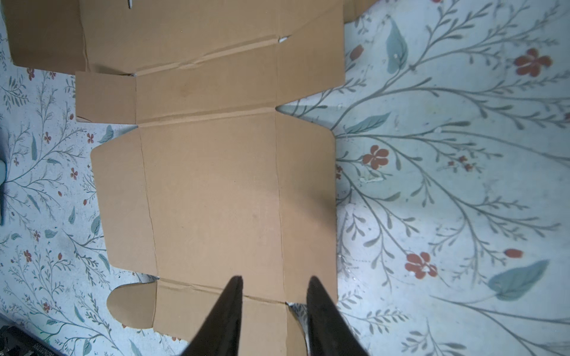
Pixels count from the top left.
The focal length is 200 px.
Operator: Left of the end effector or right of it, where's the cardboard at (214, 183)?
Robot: Pretty sure it's left.
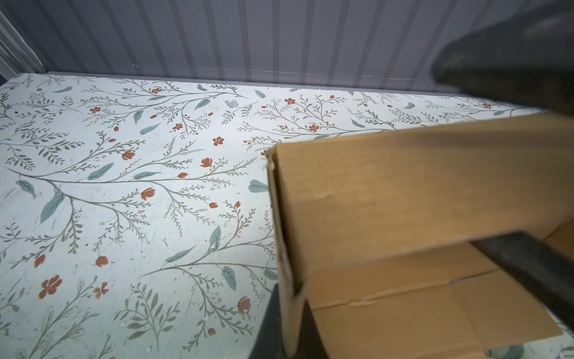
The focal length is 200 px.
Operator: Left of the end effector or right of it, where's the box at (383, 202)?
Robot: Pretty sure it's right.
